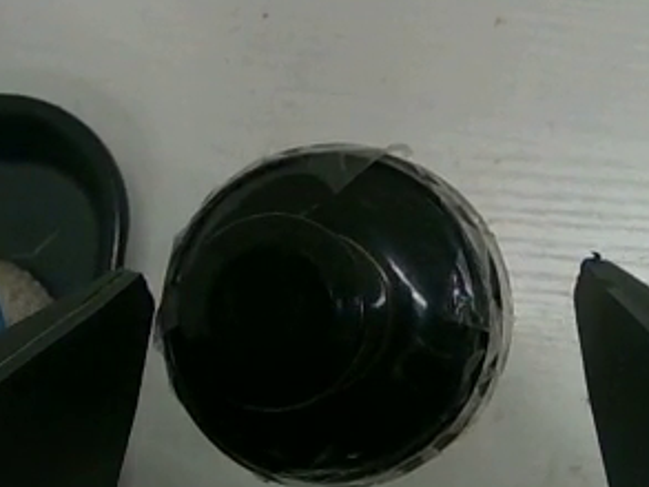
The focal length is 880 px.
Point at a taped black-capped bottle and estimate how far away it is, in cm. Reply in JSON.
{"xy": [337, 315], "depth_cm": 11.2}
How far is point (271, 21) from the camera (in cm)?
26.7
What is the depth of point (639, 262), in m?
0.246
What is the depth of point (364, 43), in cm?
26.3
